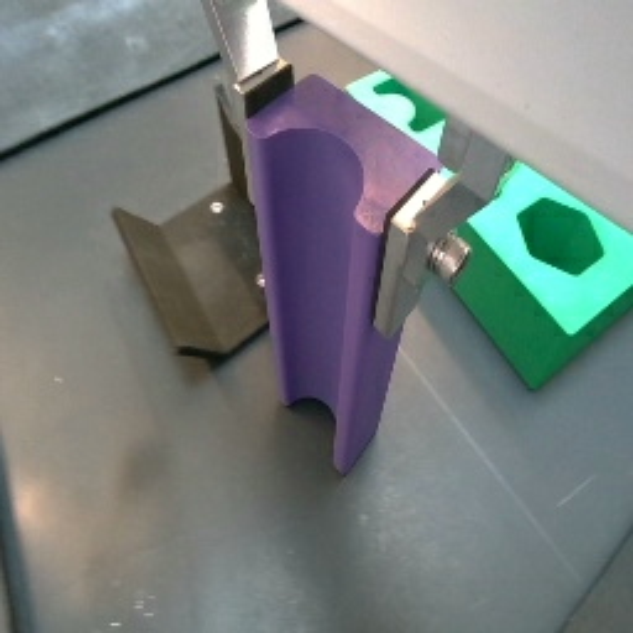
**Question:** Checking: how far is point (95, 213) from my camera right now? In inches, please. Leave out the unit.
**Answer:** 13.5

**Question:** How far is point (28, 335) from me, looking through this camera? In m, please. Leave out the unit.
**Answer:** 0.285

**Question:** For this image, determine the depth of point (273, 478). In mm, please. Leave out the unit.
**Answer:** 233

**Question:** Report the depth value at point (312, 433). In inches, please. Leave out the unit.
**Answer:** 9.6

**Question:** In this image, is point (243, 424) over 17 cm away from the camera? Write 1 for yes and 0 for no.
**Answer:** 1

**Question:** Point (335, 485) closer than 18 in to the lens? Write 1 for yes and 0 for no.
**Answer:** 1

